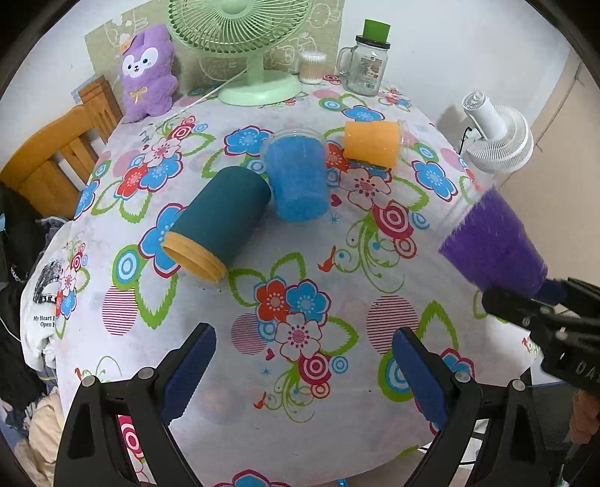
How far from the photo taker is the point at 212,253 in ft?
0.570

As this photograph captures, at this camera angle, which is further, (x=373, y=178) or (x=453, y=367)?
(x=373, y=178)

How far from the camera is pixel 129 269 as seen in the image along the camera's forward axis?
21.1 centimetres

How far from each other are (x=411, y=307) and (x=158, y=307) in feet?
0.847

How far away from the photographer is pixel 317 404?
0.172 metres

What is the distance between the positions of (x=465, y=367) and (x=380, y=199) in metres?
0.226

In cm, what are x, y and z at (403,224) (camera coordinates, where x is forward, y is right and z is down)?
(25.4, 12.1, -4.3)

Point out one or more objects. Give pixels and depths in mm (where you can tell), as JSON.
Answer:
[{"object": "white fan", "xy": [499, 131]}, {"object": "wooden chair", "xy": [56, 150]}, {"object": "orange cup", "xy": [371, 144], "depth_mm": 250}, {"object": "teal cup", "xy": [221, 221], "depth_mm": 184}, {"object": "purple cup", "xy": [495, 247], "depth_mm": 101}, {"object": "purple plush toy", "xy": [148, 71]}]

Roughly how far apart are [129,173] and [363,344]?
405 millimetres

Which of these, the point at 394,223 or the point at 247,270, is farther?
the point at 394,223

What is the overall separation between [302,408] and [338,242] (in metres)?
0.166

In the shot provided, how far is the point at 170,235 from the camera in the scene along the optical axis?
0.557 feet

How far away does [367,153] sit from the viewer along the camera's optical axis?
0.261 metres

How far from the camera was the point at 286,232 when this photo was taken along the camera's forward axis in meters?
0.239

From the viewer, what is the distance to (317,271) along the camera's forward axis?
224 mm

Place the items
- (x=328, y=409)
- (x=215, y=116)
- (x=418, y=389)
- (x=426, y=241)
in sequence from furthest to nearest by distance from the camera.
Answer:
(x=215, y=116) > (x=426, y=241) > (x=328, y=409) > (x=418, y=389)

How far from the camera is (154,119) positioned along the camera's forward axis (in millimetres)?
340

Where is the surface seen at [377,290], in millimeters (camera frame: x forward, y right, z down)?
(219, 75, 30)
